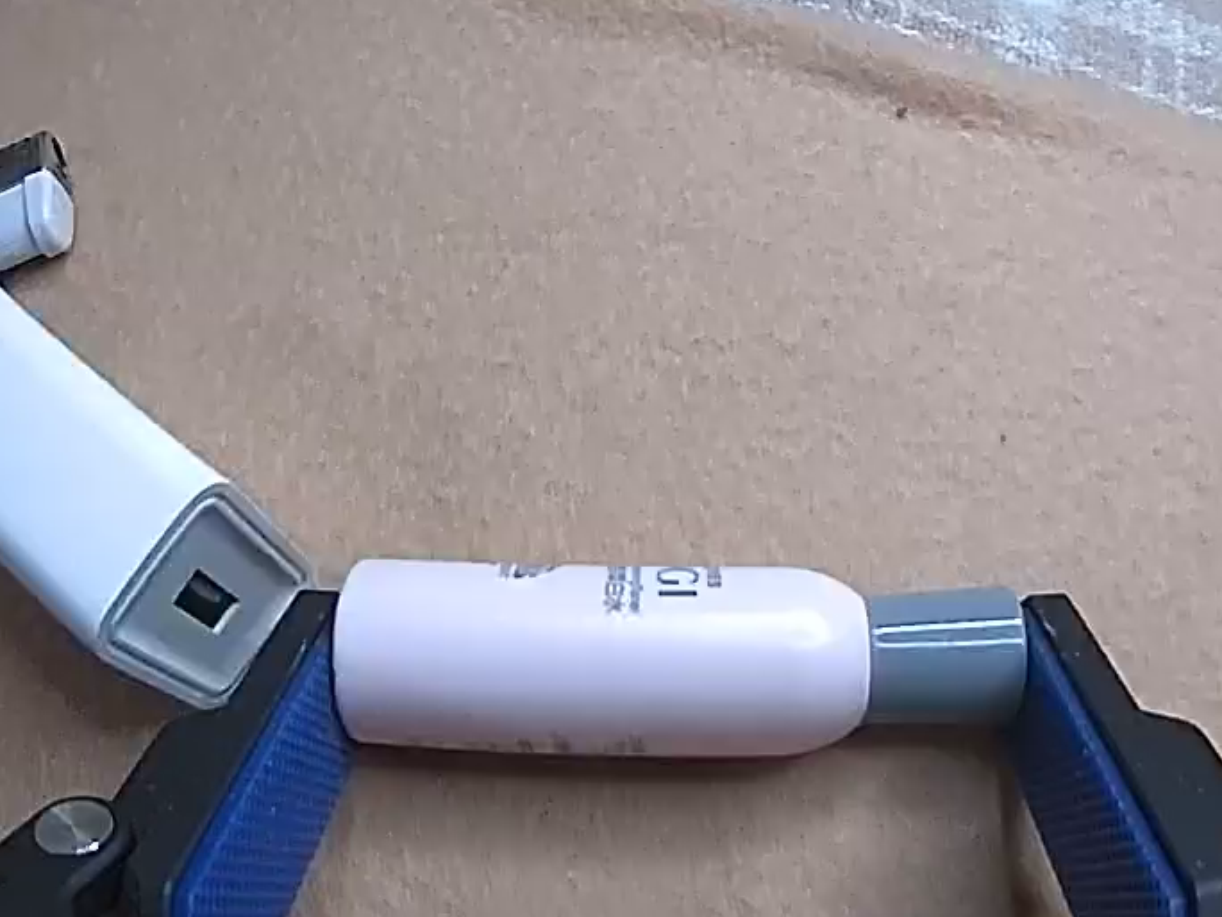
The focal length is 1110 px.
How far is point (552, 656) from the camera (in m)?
0.10
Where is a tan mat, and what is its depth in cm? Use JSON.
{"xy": [853, 331], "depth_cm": 14.5}
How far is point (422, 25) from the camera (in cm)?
17.6
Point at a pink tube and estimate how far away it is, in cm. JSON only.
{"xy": [602, 653], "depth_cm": 10.5}
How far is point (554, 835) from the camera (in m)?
0.11
